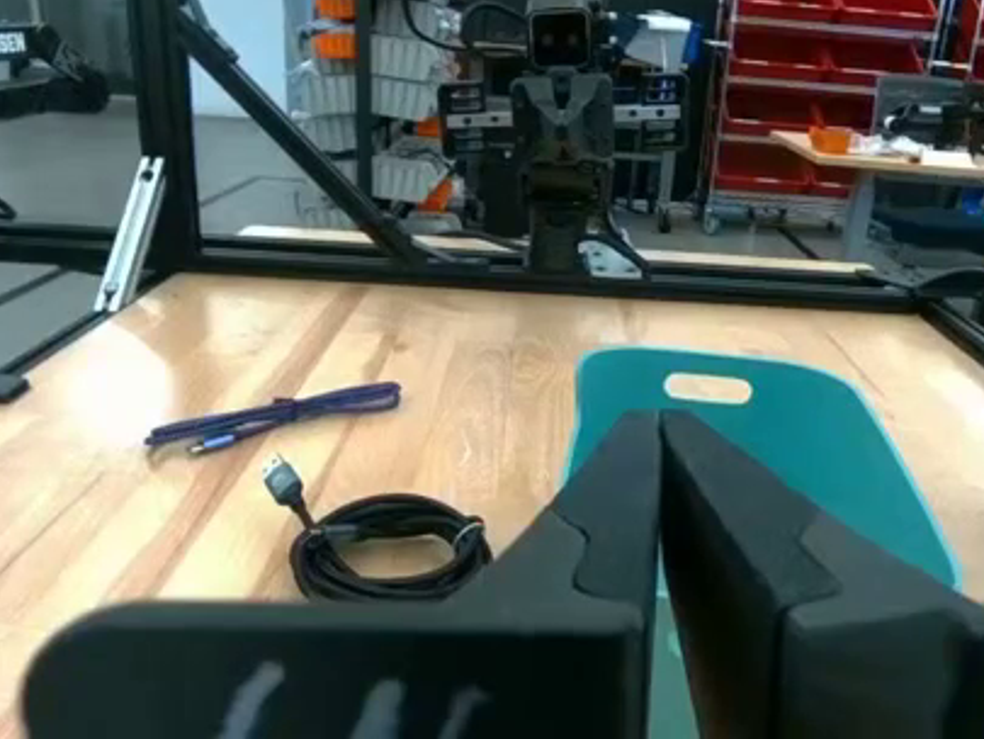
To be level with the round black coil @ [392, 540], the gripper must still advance 22 centimetres.
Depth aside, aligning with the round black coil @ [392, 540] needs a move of 10 centimetres left and 18 centimetres down.
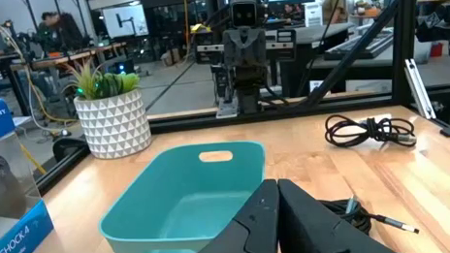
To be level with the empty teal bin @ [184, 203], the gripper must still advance 30 centimetres.
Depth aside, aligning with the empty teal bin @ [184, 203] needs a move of 10 centimetres left and 18 centimetres down.
